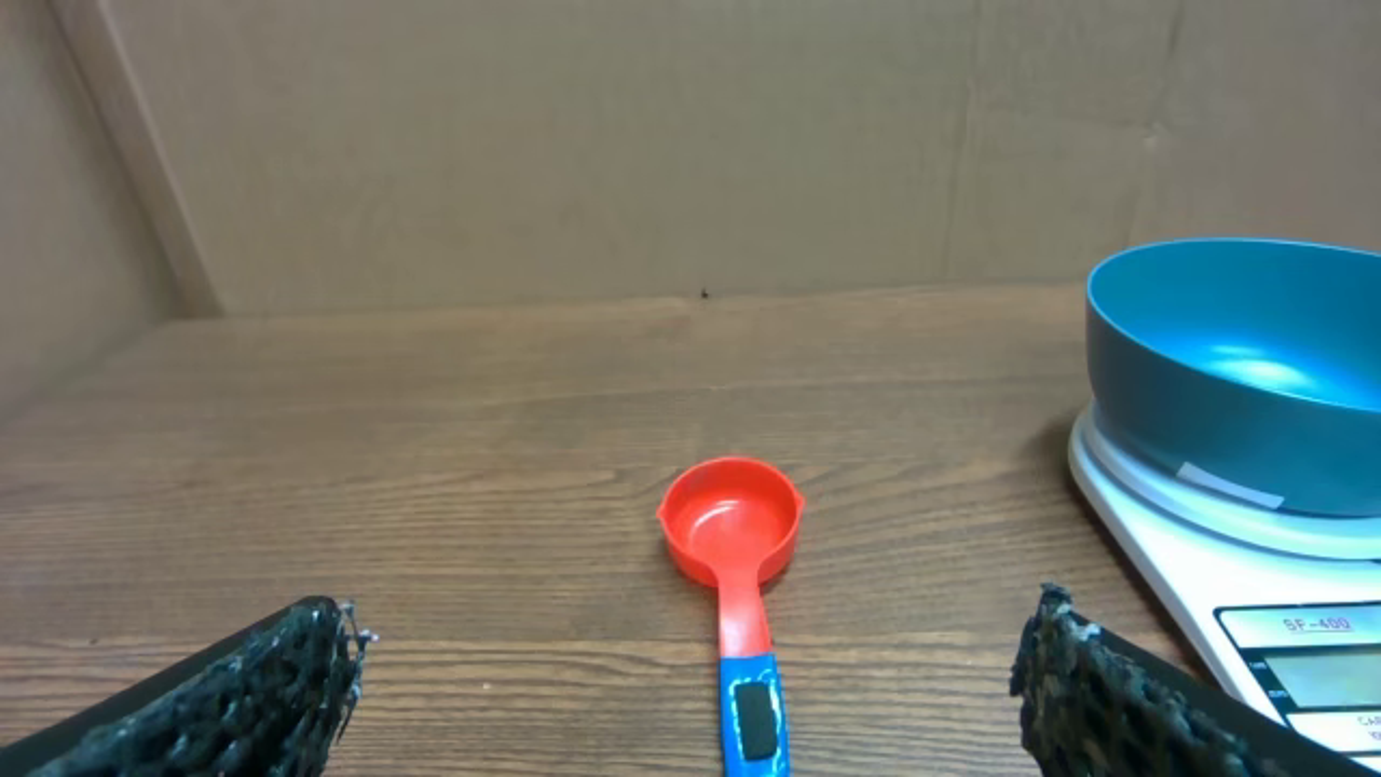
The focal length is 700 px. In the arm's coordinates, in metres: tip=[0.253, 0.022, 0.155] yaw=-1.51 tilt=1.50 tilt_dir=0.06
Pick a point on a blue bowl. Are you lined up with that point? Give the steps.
Blue bowl: pixel (1235, 322)
Where the gripper would land if lowered straight down: below the picture
Error right in the picture ≈ 0.284 m
Error up in the picture ≈ 0.273 m
Picture right, in the arm's axes = (cos(yaw), sin(yaw)) = (cos(-1.51), sin(-1.51)) = (0.061, -0.998)
Picture up, in the arm's axes = (-sin(yaw), cos(yaw)) = (0.998, 0.061)
Move = error right × picture right + error up × picture up = 0.284 × (0.061, -0.998) + 0.273 × (0.998, 0.061) = (0.290, -0.267) m
Goal = tip + move = (0.253, 0.022) + (0.290, -0.267) = (0.543, -0.245) m
Distance to move = √(0.290² + (-0.267)²) = 0.394 m
Lined up (within 0.02 m)? 0.394 ≥ 0.02, so no
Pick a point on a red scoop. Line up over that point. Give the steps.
Red scoop: pixel (730, 506)
Where the gripper would land if lowered straight down: below the picture
Error right in the picture ≈ 0.010 m
Error up in the picture ≈ 0.204 m
Picture right, in the arm's axes = (cos(yaw), sin(yaw)) = (cos(-1.51), sin(-1.51)) = (0.061, -0.998)
Picture up, in the arm's axes = (-sin(yaw), cos(yaw)) = (0.998, 0.061)
Move = error right × picture right + error up × picture up = 0.010 × (0.061, -0.998) + 0.204 × (0.998, 0.061) = (0.204, 0.002) m
Goal = tip + move = (0.253, 0.022) + (0.204, 0.002) = (0.457, 0.024) m
Distance to move = √(0.204² + 0.002²) = 0.204 m
Lined up already (within 0.02 m)? 0.204 ≥ 0.02, so no
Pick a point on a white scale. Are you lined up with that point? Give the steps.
White scale: pixel (1263, 575)
Where the gripper would land if lowered straight down: below the picture
Error right in the picture ≈ 0.220 m
Error up in the picture ≈ 0.136 m
Picture right, in the arm's axes = (cos(yaw), sin(yaw)) = (cos(-1.51), sin(-1.51)) = (0.061, -0.998)
Picture up, in the arm's axes = (-sin(yaw), cos(yaw)) = (0.998, 0.061)
Move = error right × picture right + error up × picture up = 0.220 × (0.061, -0.998) + 0.136 × (0.998, 0.061) = (0.149, -0.211) m
Goal = tip + move = (0.253, 0.022) + (0.149, -0.211) = (0.402, -0.189) m
Distance to move = √(0.149² + (-0.211)²) = 0.258 m
Lined up (within 0.02 m)? 0.258 ≥ 0.02, so no
